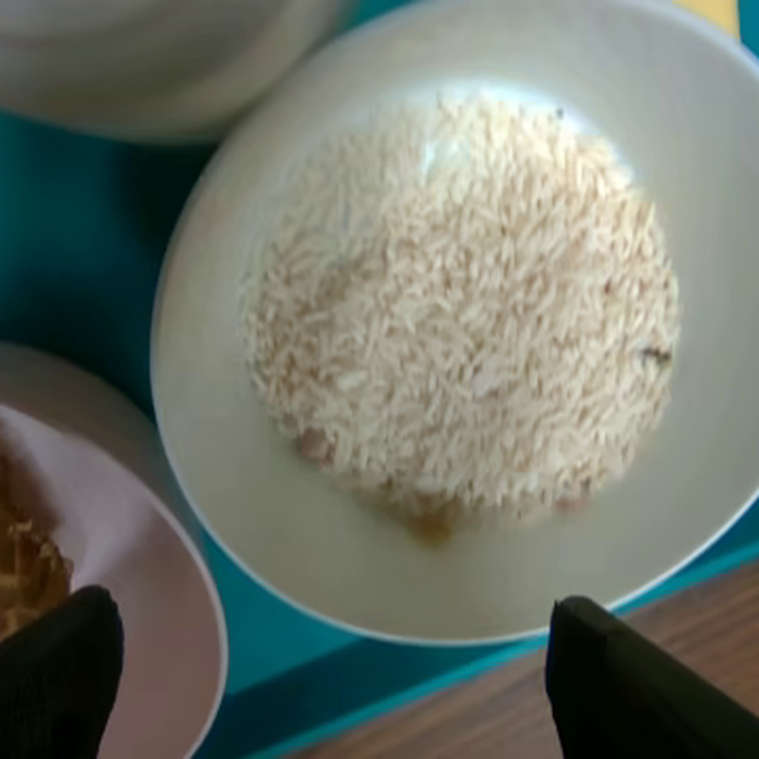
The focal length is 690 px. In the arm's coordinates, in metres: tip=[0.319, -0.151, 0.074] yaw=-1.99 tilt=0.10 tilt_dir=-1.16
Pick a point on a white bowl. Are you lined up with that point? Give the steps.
White bowl: pixel (623, 60)
Going straight down, the gripper lands at: (315, 427)
Error right in the picture ≈ 0.048 m
Error up in the picture ≈ 0.074 m
Picture right, in the arm's axes = (cos(yaw), sin(yaw)) = (cos(-1.99), sin(-1.99)) = (-0.407, -0.913)
Picture up, in the arm's axes = (-sin(yaw), cos(yaw)) = (0.913, -0.407)
Move = error right × picture right + error up × picture up = 0.048 × (-0.407, -0.913) + 0.074 × (0.913, -0.407) = (0.048, -0.074) m
Target = tip + move = (0.319, -0.151) + (0.048, -0.074) = (0.367, -0.225) m
Length of the move = √(0.048² + (-0.074)²) = 0.088 m
Lined up (within 0.02 m)? 0.088 ≥ 0.02, so no
